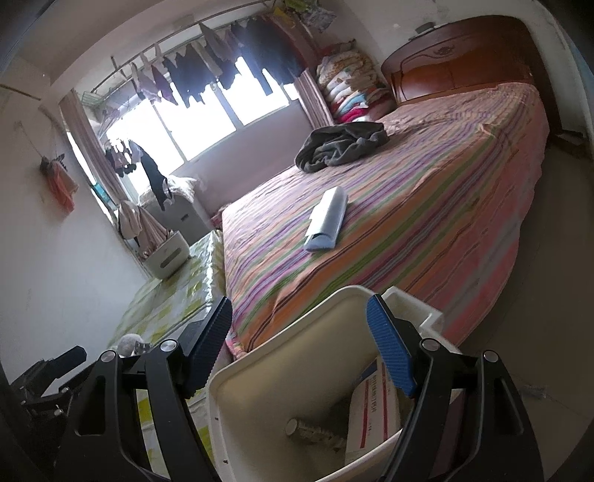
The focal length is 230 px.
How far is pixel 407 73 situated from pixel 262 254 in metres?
2.26

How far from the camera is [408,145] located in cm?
60.4

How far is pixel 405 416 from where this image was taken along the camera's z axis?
179 millimetres

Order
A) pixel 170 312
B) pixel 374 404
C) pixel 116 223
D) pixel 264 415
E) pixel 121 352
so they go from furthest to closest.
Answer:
1. pixel 116 223
2. pixel 170 312
3. pixel 121 352
4. pixel 264 415
5. pixel 374 404

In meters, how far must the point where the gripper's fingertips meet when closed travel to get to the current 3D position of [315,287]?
0.17

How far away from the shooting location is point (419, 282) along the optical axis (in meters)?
0.34

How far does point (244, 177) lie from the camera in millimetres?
2648

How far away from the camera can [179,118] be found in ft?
7.23

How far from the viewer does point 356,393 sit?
0.25 meters

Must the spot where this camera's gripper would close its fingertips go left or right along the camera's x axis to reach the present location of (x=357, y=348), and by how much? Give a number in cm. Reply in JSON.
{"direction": "right", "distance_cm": 7.0}

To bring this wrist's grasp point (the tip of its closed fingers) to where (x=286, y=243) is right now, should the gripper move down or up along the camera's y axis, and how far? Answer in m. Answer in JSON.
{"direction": "up", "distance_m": 0.035}

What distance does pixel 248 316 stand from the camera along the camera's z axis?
31.8 centimetres

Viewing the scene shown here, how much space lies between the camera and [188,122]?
226.4 centimetres

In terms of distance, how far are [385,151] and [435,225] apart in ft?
1.39

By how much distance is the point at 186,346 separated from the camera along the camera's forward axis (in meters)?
0.07

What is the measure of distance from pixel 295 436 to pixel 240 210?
1.02 m

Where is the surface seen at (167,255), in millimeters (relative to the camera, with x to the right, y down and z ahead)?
(-509, 50, 787)

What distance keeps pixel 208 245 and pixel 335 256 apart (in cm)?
69.7

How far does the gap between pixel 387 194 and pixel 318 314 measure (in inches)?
10.44

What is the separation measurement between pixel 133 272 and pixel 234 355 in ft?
5.01

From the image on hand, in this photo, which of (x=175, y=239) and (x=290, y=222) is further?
(x=175, y=239)

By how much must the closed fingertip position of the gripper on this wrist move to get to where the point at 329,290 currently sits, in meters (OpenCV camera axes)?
(0.040, 0.028, 0.169)

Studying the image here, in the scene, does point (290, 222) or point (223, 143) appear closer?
point (290, 222)

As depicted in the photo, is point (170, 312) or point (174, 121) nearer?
point (170, 312)

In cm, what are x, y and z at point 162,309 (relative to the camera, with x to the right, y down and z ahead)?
(-38.6, 19.0, 54.5)

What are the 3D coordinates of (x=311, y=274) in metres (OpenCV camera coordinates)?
(0.018, 0.042, 0.307)

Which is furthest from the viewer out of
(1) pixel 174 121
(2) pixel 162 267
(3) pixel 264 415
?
(1) pixel 174 121
